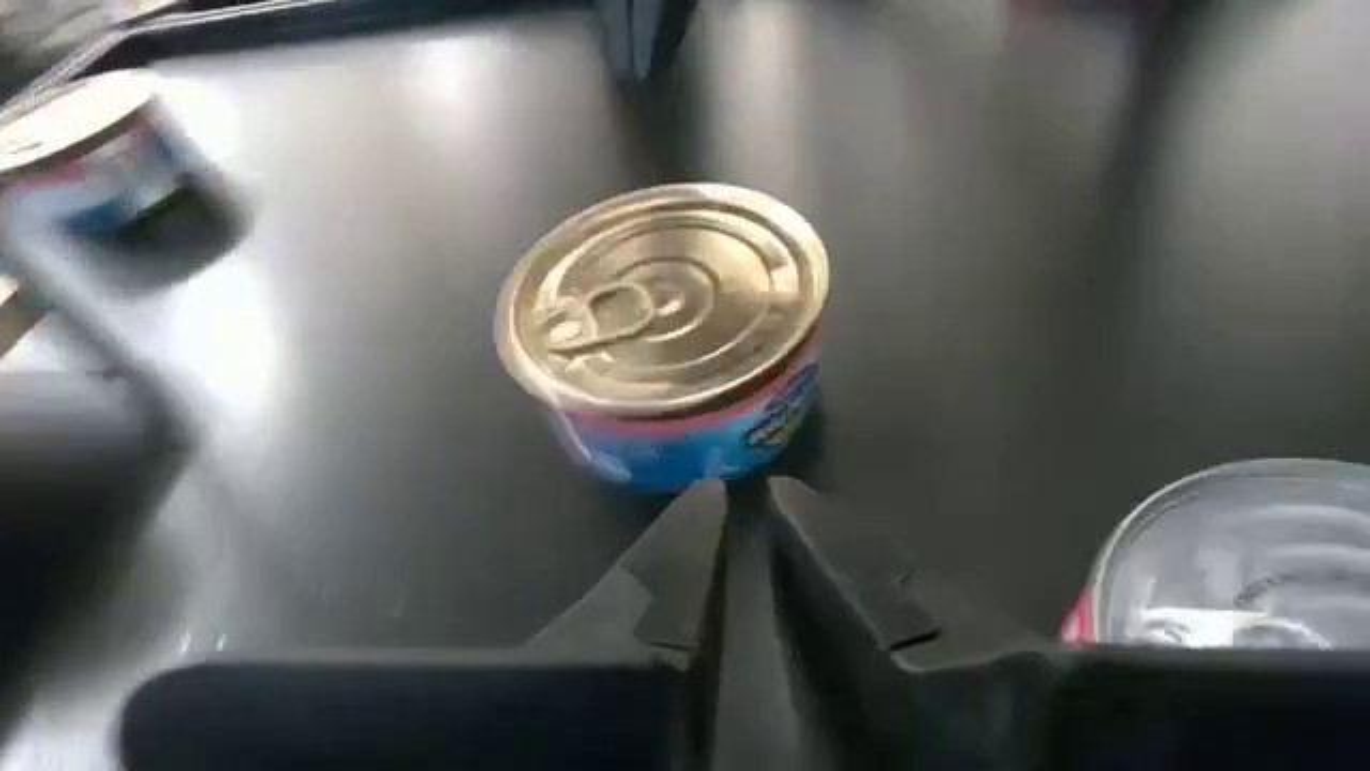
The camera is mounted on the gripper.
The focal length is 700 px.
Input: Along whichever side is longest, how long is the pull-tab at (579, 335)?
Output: 2.7 cm
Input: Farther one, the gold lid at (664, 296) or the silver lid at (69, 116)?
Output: The silver lid
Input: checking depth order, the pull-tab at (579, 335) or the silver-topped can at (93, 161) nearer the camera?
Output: The pull-tab
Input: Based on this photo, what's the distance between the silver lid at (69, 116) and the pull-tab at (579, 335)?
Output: 34.6 cm
